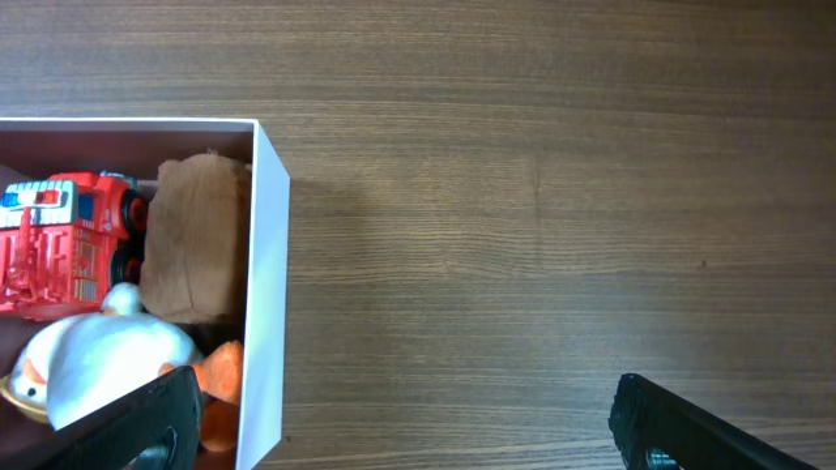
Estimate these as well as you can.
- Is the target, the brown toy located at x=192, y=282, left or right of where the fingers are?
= left
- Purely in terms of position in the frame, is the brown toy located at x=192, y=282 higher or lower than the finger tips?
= higher
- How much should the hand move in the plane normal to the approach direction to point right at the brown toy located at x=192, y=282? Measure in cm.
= 12.5 to the left, 5.2 down
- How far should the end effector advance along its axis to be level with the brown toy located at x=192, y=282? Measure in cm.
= 13.2
